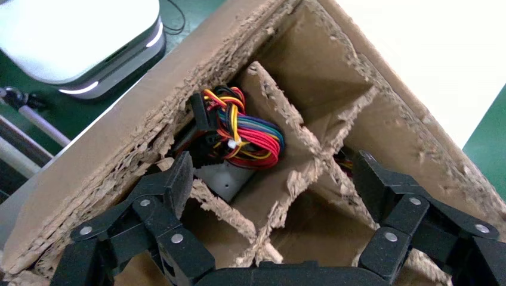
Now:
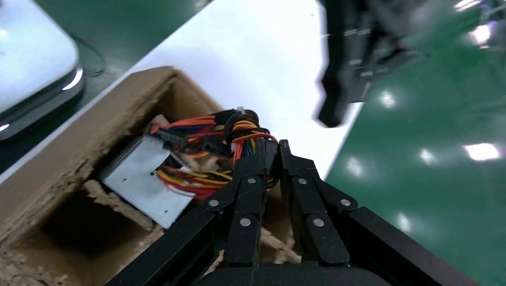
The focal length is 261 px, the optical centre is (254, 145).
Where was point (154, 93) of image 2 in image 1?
[271, 16]
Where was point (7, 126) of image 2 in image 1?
[97, 84]
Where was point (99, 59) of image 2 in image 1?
[180, 16]
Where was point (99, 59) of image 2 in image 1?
[180, 15]
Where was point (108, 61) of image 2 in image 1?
[188, 18]
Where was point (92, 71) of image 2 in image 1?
[173, 29]
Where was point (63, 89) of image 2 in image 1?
[146, 45]
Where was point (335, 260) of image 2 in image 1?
on the gripper
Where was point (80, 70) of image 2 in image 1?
[161, 24]
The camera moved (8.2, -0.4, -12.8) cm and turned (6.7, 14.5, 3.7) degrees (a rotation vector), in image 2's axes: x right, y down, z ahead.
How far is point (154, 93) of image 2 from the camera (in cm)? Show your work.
In image 1: (271, 16)
Lens distortion: small
Without the rotation = (271, 16) rotated by (-6.7, -14.5, -3.7) degrees = (198, 51)
Parallax in x = 198 - 154 = 44 px
Pixels from centre = 198 - 254 = -56 px
Depth = (focal length × move right - pixels from centre × move ahead) / parallax = (261 × 8.2 - (-56) × (-12.8)) / 44 = (2140.2 - 716.8) / 44 = 1423.4 / 44 = 32.4 cm
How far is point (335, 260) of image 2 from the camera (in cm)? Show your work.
In image 1: it moves with the camera, so can't triangulate
Depth ≈ 7.3 cm
